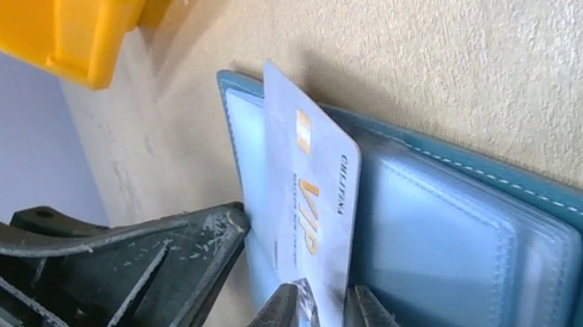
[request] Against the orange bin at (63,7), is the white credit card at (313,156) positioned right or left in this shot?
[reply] right
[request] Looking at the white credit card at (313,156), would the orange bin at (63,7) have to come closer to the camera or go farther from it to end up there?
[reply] closer
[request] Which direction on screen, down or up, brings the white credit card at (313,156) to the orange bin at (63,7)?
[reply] up
